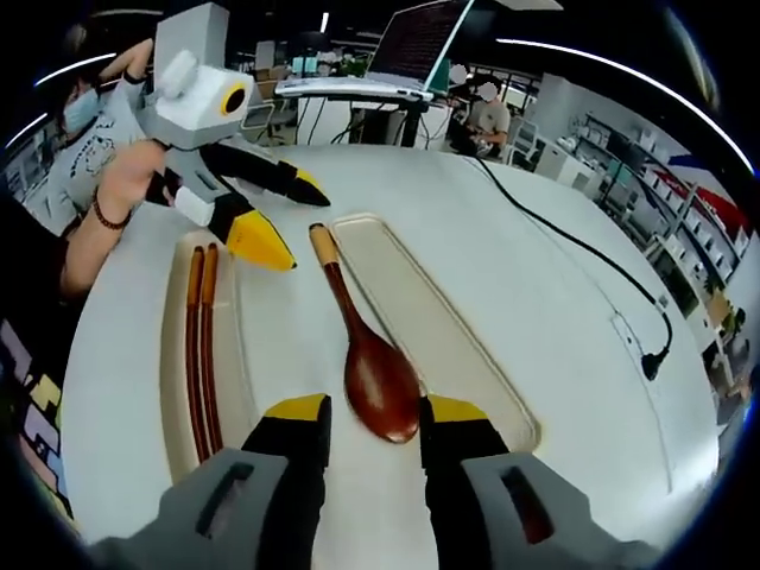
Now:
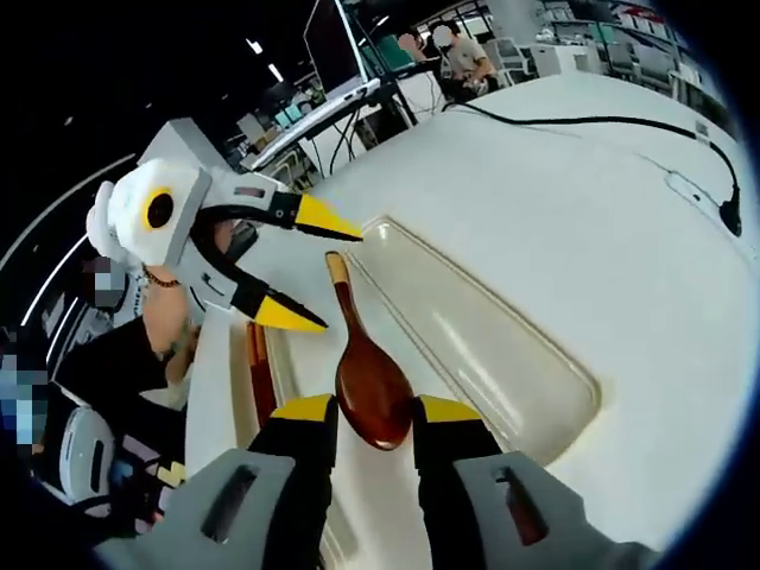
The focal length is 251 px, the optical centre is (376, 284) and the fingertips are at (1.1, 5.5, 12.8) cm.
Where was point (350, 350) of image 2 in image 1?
[358, 344]
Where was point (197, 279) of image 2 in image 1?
[189, 170]
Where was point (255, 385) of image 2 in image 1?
[191, 330]
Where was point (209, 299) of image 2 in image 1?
[192, 188]
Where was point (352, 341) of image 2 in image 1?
[356, 334]
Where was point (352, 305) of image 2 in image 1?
[347, 294]
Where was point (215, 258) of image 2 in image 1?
[221, 162]
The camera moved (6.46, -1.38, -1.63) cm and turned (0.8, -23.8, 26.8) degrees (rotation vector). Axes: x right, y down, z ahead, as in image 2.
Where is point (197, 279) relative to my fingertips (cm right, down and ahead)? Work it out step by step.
Same point in image 1: (189, 170)
Lens distortion: noticeable, but triangulation still works here
Without the rotation = (189, 170) rotated by (-0.8, 23.8, -26.8) degrees = (294, 252)
Parallax in x = 294 − 197 = 97 px
Pixels from centre = 294 − 376 = -82 px
Depth = (focal length × move right − pixels from centre × move ahead) / parallax = (251 × 6.46 − (-82) × (-1.63)) / 97 = (1621.46 − 133.66) / 97 = 1487.8 / 97 = 15.3 cm
Right of the camera ≈ -13.3 cm
Down from the camera ≈ -0.4 cm
Offset = (right, down, depth) − fingertips = (-13.3, -0.4, 15.3) − (1.1, 5.5, 12.8) = (-14.4, -5.9, 2.5) cm
Between the fingers? no
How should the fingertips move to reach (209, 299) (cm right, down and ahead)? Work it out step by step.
Same point in image 1: (192, 188)
Lens distortion: noticeable, but triangulation still works here
Without the rotation = (192, 188) rotated by (-0.8, 23.8, -26.8) degrees = (301, 264)
Parallax in x = 301 − 209 = 92 px
Pixels from centre = 301 − 376 = -75 px
Depth = (focal length × move right − pixels from centre × move ahead) / parallax = (251 × 6.46 − (-75) × (-1.63)) / 92 = (1621.46 − 122.25) / 92 = 1499.21 / 92 = 16.3 cm
Right of the camera ≈ -12.9 cm
Down from the camera ≈ 1.2 cm
Offset = (right, down, depth) − fingertips = (-12.9, 1.2, 16.3) − (1.1, 5.5, 12.8) = (-14.0, -4.3, 3.5) cm
Between the fingers? no
